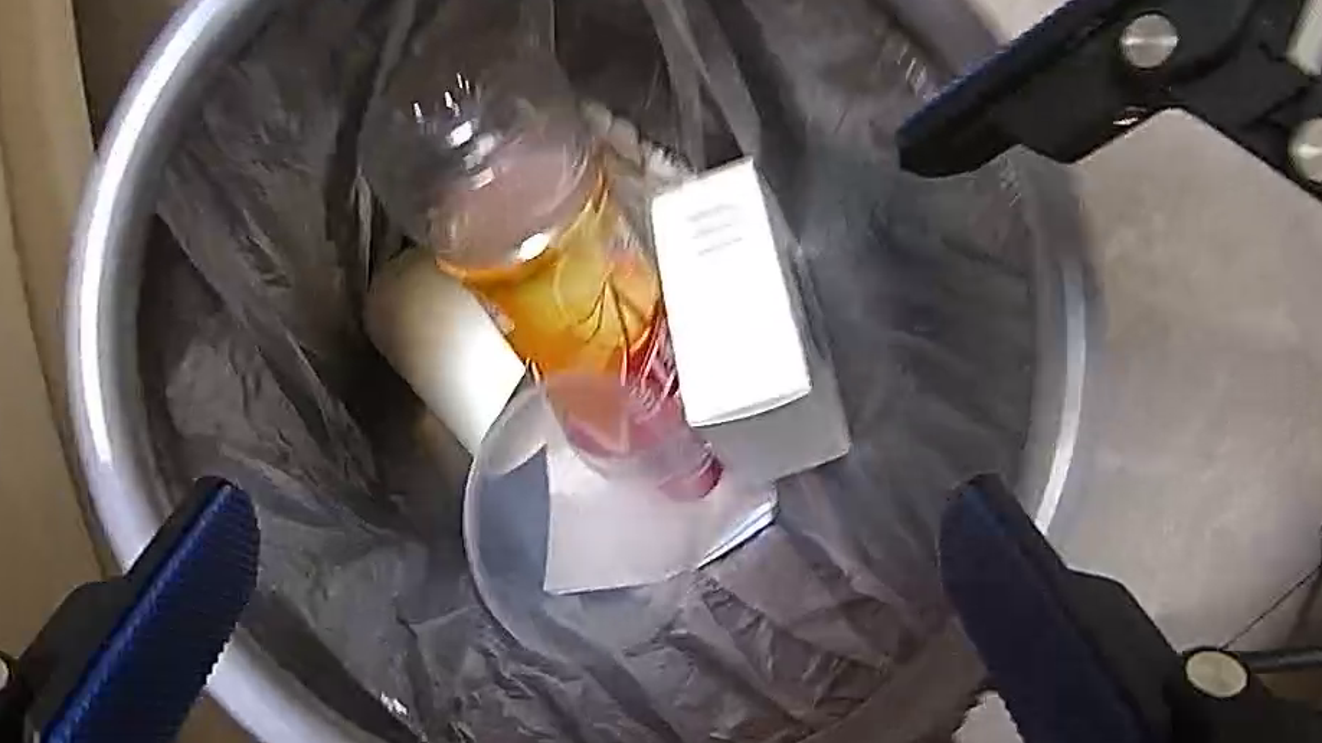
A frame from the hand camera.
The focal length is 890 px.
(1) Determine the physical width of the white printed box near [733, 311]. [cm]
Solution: roughly 4.5 cm
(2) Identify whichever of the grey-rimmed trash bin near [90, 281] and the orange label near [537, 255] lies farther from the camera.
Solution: The orange label is farther.
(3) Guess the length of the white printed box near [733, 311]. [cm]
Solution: I make the white printed box near [733, 311] about 10.7 cm.
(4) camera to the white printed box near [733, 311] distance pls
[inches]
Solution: I'd say 11.2 in.
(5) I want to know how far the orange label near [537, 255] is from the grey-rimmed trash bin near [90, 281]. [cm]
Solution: 13.0 cm
